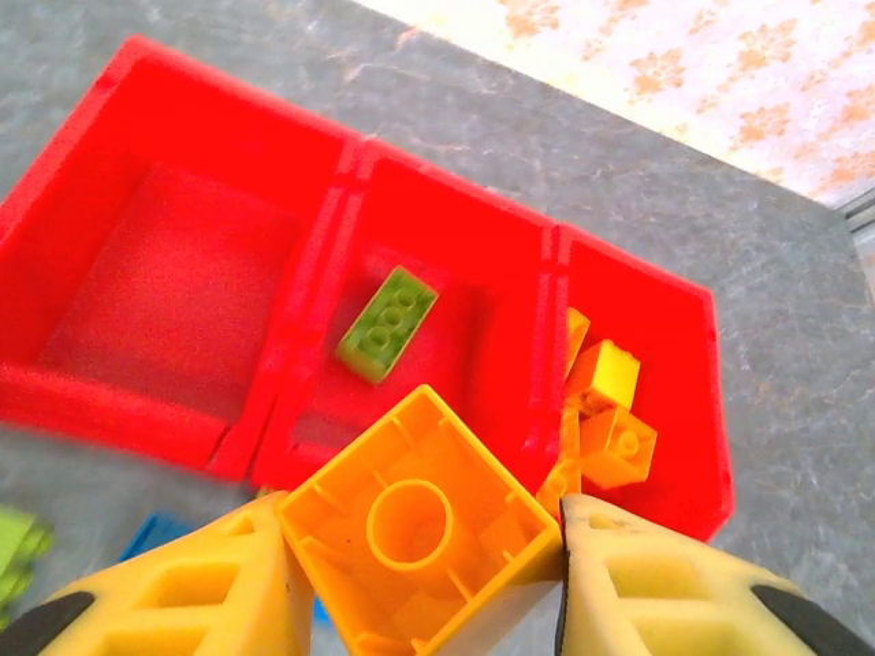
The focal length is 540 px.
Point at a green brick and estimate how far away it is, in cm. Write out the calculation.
Location: (387, 323)
Edges: (354, 371), (421, 280)
Apparent size = √((421 - 354)² + (371 - 280)²) = 113 px
Actual size ≈ 6.9 cm
Depth = focal length · actual size / apparent size = 540 · 6.9 / 113 = 33.0 cm
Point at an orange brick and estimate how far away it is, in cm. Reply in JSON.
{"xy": [397, 504], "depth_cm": 8.3}
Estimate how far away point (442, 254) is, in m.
0.348
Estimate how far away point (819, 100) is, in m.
0.535
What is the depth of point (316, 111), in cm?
38.3
